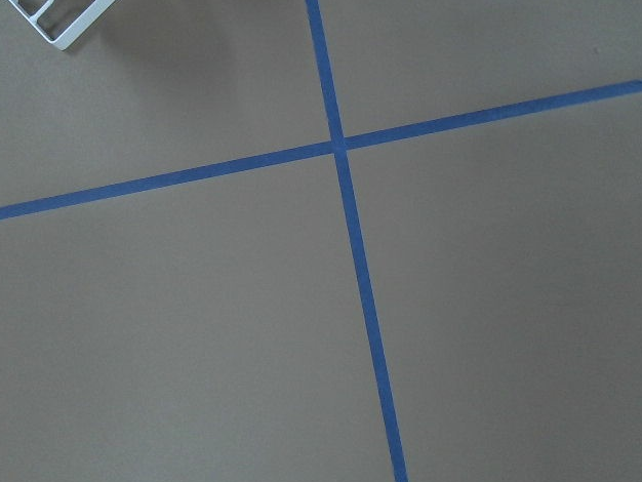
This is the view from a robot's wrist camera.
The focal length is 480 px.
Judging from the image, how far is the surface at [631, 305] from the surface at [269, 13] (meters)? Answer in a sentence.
I'd say 0.35 metres.
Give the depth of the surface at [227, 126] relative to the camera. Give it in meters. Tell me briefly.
Close to 0.37 metres.
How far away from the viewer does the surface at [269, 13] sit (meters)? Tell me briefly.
Somewhere near 0.37 metres.
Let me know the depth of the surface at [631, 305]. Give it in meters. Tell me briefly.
Close to 0.36 metres.
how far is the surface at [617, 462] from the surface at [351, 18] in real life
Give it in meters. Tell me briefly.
About 0.39 metres.
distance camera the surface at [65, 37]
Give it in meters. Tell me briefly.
Around 0.37 metres.
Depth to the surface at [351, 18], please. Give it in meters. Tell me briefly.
Roughly 0.36 metres from the viewpoint.
